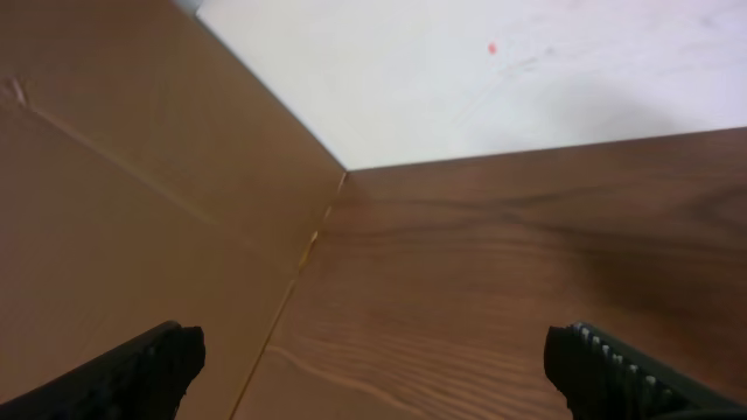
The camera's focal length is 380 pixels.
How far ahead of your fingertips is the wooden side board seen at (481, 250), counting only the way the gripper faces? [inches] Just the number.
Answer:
12.9
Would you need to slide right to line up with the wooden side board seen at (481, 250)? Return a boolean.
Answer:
true
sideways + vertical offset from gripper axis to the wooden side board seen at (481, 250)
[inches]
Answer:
right 5.1; down 7.0
